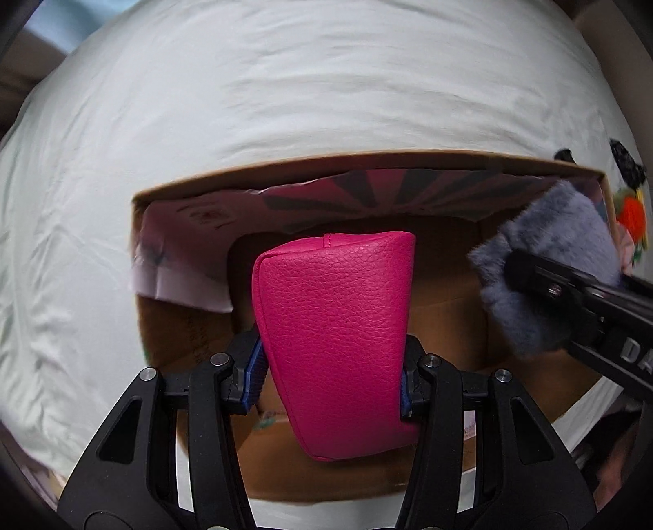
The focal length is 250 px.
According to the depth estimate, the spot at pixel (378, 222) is 0.175 meters from the camera.
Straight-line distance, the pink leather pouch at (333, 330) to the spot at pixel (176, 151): 0.216 meters.
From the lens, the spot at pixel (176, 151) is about 0.188 meters away.
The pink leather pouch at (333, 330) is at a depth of 0.077 meters.
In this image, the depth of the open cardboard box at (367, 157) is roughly 0.094 meters.
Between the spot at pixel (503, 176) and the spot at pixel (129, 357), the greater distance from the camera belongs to the spot at pixel (129, 357).
